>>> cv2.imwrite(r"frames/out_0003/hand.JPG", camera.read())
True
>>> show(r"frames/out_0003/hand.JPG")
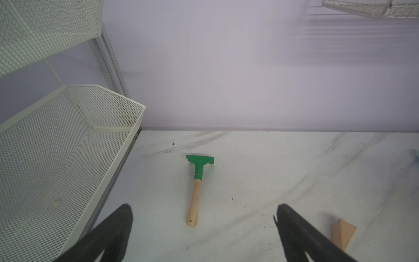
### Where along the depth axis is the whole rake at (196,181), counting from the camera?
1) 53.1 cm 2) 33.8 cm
2)

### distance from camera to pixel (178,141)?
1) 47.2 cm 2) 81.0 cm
1)

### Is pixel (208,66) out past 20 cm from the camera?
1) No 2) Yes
2)

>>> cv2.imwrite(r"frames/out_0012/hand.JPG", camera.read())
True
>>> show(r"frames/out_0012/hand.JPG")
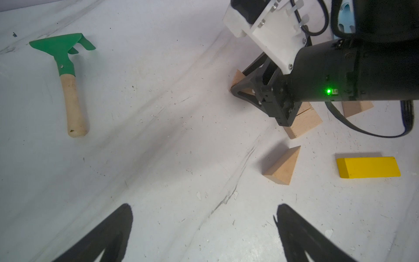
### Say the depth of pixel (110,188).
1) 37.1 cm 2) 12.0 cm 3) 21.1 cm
3)

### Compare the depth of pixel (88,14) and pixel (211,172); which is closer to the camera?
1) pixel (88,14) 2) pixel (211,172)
2)

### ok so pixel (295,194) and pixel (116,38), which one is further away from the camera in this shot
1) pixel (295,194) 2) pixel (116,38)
2)

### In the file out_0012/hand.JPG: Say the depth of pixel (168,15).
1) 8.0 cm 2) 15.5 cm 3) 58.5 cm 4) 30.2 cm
4)

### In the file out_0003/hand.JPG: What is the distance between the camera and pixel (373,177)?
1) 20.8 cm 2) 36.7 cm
2)

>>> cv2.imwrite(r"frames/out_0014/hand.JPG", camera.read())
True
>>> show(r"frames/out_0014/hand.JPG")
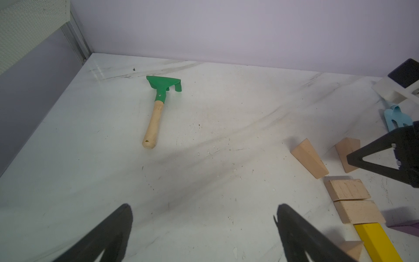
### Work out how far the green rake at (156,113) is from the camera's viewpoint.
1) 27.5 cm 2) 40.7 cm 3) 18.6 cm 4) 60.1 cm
1)

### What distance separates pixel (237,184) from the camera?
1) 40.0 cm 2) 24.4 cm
2)

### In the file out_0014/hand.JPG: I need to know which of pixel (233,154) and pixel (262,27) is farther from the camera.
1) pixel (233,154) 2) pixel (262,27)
2)

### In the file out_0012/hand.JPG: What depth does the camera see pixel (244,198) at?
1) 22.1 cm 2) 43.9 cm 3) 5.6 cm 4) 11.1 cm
1)

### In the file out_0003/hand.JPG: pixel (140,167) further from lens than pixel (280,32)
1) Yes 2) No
1)

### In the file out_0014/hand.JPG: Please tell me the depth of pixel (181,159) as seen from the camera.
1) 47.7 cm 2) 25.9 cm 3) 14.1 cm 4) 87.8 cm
2)

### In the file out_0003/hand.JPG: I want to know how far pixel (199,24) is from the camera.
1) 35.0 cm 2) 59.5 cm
1)

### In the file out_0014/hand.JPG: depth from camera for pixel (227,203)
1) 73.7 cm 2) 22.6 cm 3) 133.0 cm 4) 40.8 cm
2)

